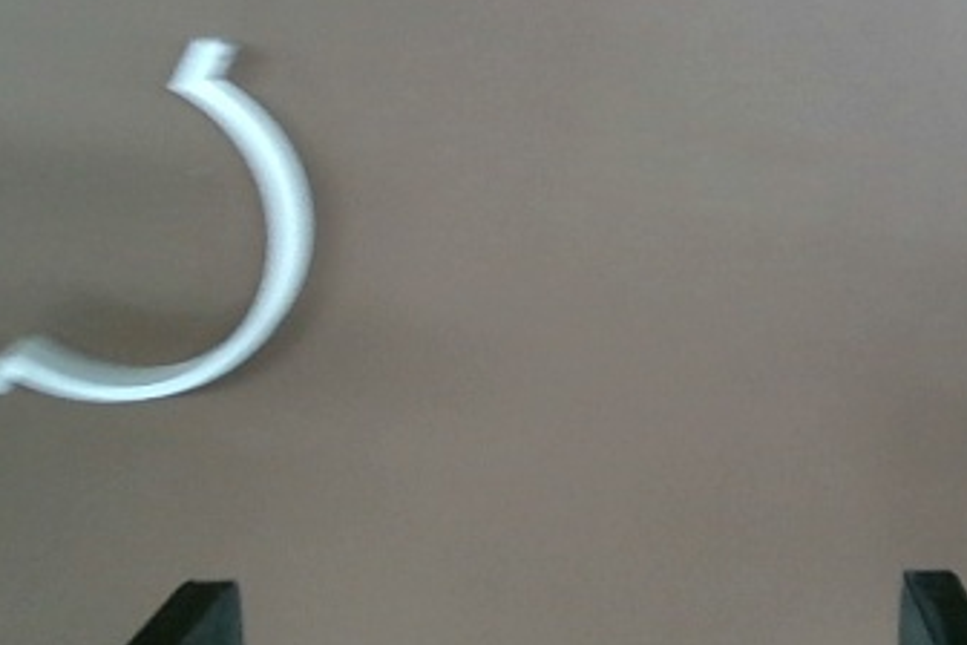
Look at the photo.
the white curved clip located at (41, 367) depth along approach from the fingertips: 34.5cm
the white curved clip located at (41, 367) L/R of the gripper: left
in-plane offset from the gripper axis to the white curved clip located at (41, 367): left 27.1cm, down 5.5cm
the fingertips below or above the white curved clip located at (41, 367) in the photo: below
